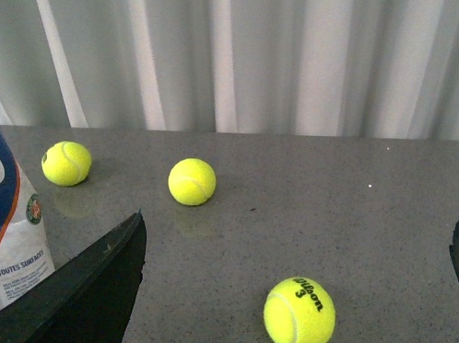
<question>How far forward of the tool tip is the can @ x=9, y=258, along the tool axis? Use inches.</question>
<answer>4.9 in along the approach axis.</answer>
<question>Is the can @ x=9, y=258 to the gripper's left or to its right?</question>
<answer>Should be left.</answer>
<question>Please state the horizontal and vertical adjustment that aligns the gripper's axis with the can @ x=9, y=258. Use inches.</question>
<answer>It's 8.2 in to the left and 6.0 in down in the gripper's frame.</answer>
